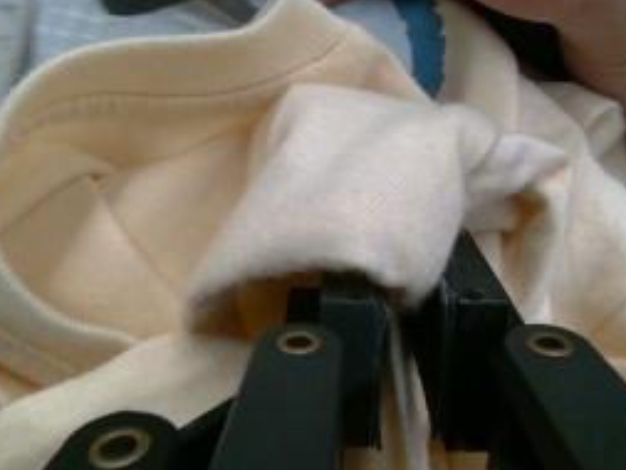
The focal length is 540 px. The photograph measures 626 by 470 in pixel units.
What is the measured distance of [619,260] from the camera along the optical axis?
118 millimetres

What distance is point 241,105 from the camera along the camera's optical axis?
5.39 inches

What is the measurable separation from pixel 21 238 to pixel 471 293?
0.319 feet

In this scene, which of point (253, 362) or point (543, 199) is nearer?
point (253, 362)

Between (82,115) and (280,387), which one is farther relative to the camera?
(82,115)

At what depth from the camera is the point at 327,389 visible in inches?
2.57

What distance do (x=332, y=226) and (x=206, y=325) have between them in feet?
0.112

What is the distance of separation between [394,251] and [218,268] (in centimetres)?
3.1

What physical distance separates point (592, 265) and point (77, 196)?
0.122 metres

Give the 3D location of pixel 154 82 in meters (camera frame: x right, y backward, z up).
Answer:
(-0.035, -0.123, 0.034)

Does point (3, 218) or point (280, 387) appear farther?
point (3, 218)

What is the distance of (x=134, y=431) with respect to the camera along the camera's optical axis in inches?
2.48

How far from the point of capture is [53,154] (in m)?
0.125

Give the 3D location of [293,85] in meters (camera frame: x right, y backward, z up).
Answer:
(-0.005, -0.133, 0.036)

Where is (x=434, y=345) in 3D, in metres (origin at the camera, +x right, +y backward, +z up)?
(0.020, -0.086, -0.018)

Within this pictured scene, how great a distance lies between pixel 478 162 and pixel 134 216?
84mm

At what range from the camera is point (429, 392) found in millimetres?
87

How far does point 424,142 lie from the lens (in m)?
0.103

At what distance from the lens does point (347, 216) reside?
91 mm

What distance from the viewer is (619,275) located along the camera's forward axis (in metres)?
0.117

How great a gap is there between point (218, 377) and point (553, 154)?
84 mm
